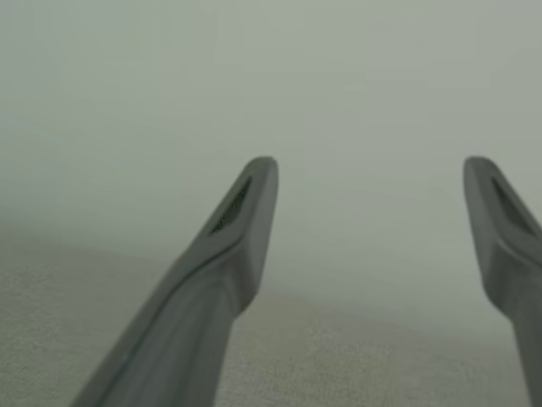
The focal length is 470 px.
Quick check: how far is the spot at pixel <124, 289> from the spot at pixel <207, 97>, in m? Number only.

0.252

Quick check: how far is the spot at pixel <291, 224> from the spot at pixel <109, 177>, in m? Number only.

0.263

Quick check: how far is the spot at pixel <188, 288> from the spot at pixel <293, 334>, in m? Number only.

0.355

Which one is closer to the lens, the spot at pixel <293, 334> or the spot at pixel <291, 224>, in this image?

spot at pixel <293, 334>

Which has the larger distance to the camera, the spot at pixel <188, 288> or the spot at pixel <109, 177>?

spot at pixel <109, 177>

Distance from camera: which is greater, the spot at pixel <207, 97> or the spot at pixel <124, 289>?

spot at pixel <207, 97>

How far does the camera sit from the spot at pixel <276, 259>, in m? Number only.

0.640

